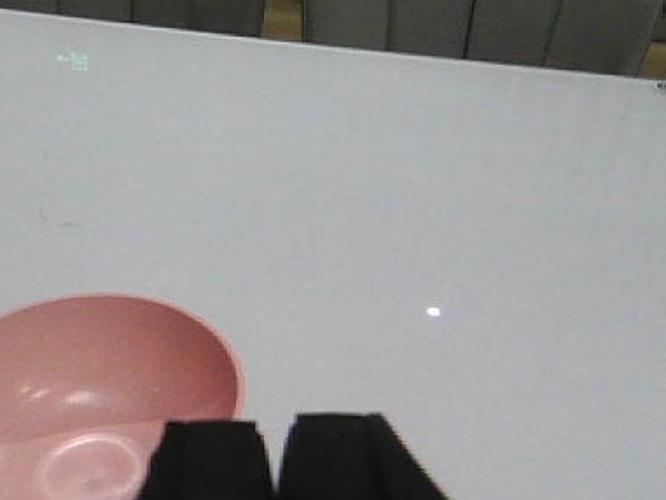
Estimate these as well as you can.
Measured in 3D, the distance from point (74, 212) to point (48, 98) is 195 millimetres.
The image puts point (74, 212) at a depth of 572 millimetres.
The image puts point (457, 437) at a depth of 428 millimetres.
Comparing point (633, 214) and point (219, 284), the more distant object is point (633, 214).
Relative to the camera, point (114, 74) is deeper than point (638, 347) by 273 millimetres.
